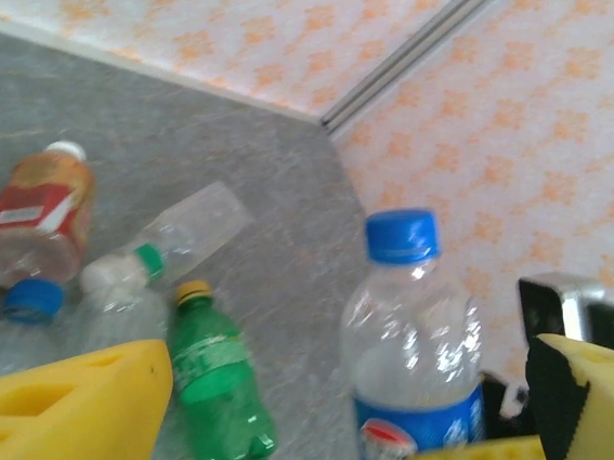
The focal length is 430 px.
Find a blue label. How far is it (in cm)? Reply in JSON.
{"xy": [391, 433], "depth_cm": 16.7}
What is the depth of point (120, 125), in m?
0.460
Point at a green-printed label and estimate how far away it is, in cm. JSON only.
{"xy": [214, 352], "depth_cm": 33.4}
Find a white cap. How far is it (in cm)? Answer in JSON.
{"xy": [68, 146], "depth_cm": 36.5}
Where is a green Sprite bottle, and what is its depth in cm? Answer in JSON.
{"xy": [227, 417], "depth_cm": 31.4}
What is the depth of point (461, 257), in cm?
71.6
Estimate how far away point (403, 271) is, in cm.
17.1
